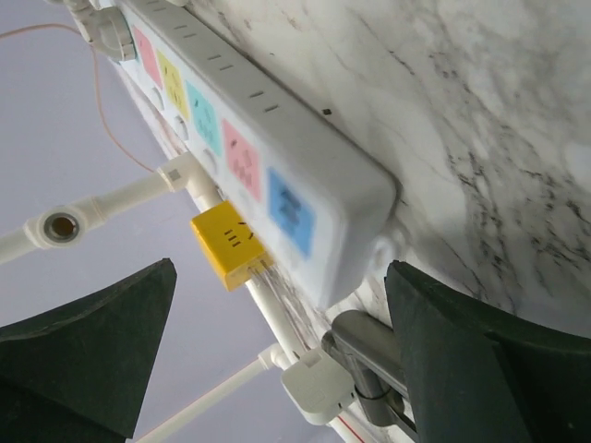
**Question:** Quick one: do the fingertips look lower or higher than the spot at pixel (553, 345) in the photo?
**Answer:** Higher

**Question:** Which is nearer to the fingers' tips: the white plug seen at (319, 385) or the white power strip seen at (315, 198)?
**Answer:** The white power strip

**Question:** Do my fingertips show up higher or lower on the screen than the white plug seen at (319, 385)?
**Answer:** Higher

